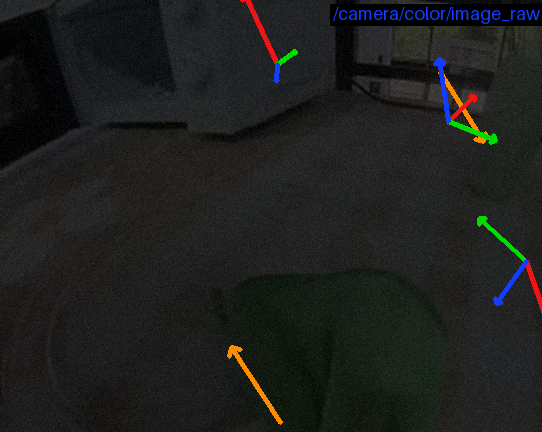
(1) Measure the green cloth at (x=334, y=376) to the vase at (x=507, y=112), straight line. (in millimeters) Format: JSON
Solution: {"answer_mm": 248}
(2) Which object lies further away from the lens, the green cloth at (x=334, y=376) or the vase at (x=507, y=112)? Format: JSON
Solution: {"answer": "vase"}
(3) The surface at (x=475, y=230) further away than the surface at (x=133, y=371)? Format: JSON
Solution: {"answer": true}
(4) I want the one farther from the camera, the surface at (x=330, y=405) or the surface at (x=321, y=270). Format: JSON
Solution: {"answer": "surface at (x=321, y=270)"}
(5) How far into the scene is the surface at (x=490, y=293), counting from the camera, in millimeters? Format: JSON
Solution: {"answer_mm": 159}
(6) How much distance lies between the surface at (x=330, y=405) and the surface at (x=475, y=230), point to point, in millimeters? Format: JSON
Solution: {"answer_mm": 194}
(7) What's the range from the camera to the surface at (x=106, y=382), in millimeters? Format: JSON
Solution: {"answer_mm": 147}
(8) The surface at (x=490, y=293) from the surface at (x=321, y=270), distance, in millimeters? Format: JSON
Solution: {"answer_mm": 107}
